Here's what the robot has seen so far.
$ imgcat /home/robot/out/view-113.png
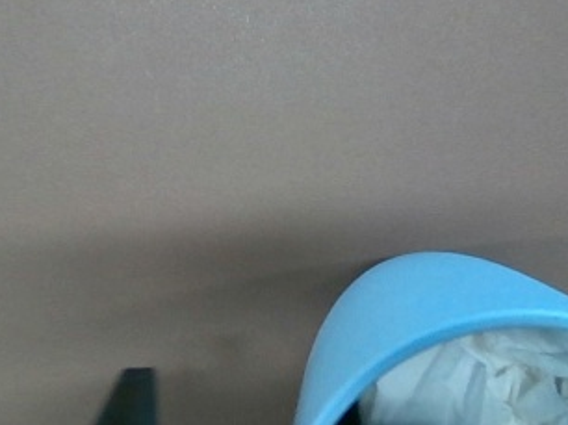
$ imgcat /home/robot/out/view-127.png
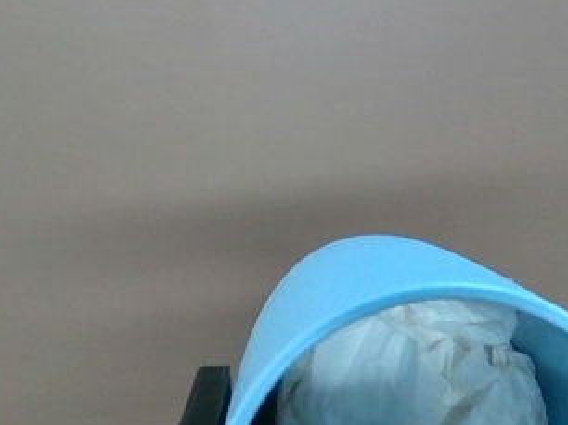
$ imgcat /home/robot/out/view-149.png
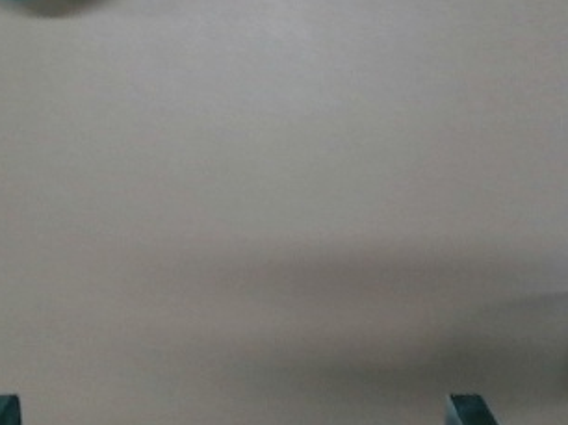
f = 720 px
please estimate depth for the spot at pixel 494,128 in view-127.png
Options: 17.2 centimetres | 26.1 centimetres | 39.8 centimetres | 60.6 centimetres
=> 39.8 centimetres
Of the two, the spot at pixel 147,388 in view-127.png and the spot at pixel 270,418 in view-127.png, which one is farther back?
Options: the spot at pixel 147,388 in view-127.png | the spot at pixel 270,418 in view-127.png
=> the spot at pixel 147,388 in view-127.png
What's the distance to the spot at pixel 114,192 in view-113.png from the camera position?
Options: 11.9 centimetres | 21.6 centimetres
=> 21.6 centimetres
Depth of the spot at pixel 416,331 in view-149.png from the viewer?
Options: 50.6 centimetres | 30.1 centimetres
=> 50.6 centimetres
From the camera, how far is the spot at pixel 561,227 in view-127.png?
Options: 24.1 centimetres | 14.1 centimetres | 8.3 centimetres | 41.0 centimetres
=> 41.0 centimetres
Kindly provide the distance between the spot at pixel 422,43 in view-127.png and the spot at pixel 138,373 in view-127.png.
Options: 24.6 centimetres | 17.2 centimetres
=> 24.6 centimetres
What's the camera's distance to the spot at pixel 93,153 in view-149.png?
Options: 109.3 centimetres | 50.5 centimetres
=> 50.5 centimetres
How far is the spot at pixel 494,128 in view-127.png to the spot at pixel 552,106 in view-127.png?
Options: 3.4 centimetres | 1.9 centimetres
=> 3.4 centimetres
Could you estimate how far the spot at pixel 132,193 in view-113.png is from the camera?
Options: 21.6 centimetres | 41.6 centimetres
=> 21.6 centimetres
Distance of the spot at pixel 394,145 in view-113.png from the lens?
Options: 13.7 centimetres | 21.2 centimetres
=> 21.2 centimetres
